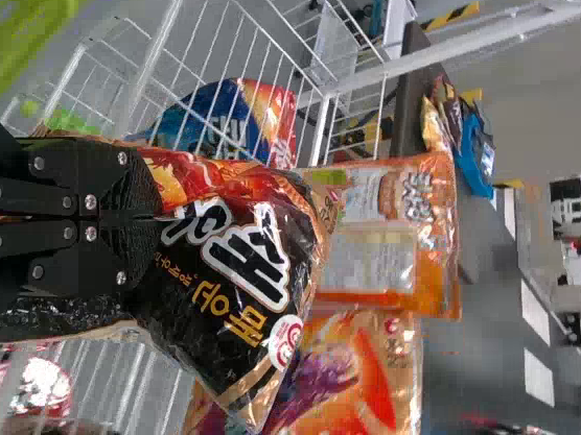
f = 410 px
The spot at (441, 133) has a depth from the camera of 131 centimetres.
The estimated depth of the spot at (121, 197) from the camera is 14 centimetres.
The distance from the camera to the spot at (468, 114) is 155 centimetres.
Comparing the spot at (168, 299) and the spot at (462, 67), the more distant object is the spot at (462, 67).
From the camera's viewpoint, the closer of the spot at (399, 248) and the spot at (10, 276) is the spot at (10, 276).
